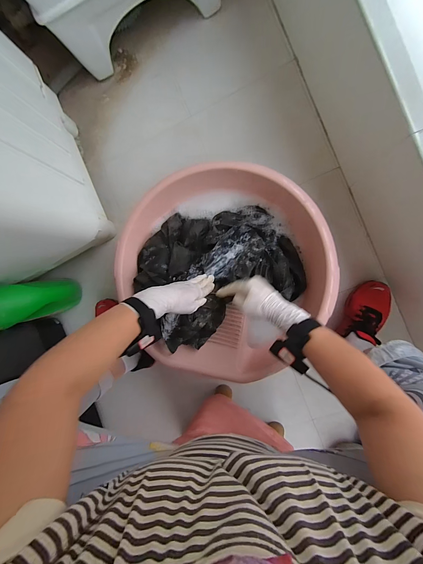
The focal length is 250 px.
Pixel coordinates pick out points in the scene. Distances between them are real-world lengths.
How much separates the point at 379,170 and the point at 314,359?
0.470 meters

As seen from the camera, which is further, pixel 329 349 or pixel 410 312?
pixel 410 312

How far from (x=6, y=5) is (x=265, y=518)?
1283mm

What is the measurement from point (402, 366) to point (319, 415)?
12.42 inches

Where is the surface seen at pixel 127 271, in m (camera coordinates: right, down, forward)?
(-0.194, -0.024, 0.584)

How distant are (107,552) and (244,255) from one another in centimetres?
48.7

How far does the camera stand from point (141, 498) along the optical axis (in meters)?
0.228

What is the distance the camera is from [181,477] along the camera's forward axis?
0.829ft

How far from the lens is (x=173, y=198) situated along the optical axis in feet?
1.957

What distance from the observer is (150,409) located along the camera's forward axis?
711mm

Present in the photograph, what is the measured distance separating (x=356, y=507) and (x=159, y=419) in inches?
23.23

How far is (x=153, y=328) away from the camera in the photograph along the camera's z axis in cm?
41.9

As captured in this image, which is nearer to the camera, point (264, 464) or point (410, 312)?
point (264, 464)

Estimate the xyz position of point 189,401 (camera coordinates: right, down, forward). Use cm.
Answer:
(-6.2, 34.2, 72.5)

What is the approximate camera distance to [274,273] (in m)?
0.552

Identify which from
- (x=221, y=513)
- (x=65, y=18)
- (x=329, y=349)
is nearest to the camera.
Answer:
(x=221, y=513)

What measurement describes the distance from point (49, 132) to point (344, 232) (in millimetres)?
718

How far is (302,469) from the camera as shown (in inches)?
9.96

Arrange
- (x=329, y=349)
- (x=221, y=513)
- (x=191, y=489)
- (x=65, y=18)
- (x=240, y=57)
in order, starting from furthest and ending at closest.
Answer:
1. (x=240, y=57)
2. (x=65, y=18)
3. (x=329, y=349)
4. (x=191, y=489)
5. (x=221, y=513)

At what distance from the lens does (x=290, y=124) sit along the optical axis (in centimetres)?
64.4

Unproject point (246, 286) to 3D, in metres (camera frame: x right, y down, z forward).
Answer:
(0.065, 0.008, 0.469)

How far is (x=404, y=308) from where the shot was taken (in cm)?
61.2

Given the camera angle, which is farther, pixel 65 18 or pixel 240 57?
pixel 240 57
